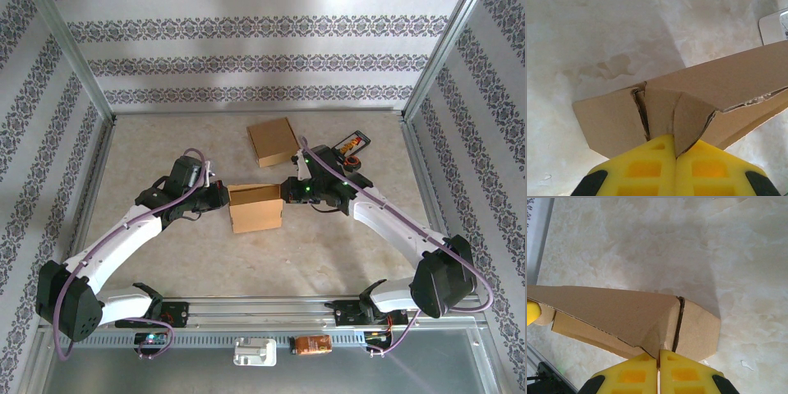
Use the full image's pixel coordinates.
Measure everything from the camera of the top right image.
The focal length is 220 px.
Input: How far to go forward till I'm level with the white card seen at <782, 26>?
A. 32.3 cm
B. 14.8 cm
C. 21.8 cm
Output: A
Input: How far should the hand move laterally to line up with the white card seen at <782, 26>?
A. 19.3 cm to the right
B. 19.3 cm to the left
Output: A
